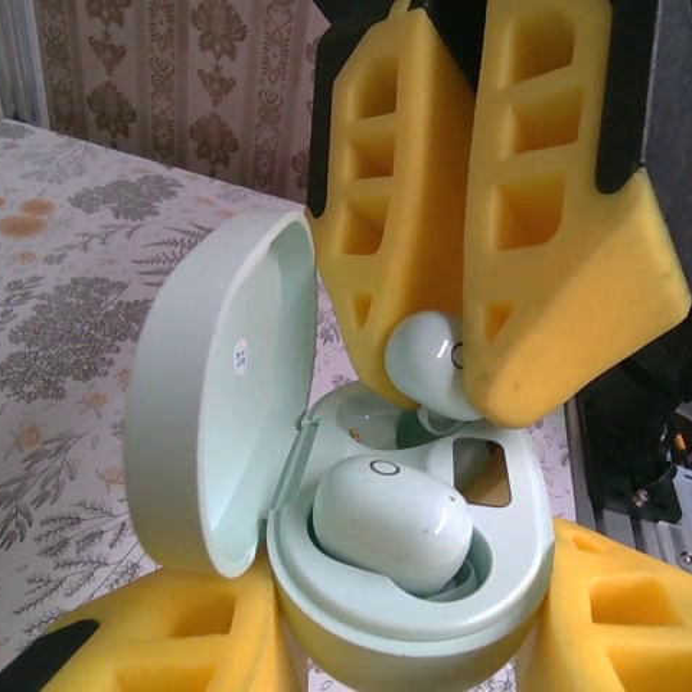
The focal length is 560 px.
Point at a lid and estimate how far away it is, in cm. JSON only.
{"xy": [244, 389], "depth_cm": 8.1}
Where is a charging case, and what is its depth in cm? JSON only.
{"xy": [228, 454], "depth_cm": 7.4}
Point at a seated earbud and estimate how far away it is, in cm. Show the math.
Pixel: (388, 519)
Endpoints: (319, 487), (466, 556)
Size in pixels = √((466 − 319)² + (556 − 487)²) = 162 px
Real size ≈ 2.0 cm
Distance = focal length × real size ÷ size in pixels = 560 × 2.0 ÷ 162 = 6.9 cm
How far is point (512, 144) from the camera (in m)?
0.082
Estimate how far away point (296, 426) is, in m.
0.095
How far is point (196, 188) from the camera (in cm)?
66.5
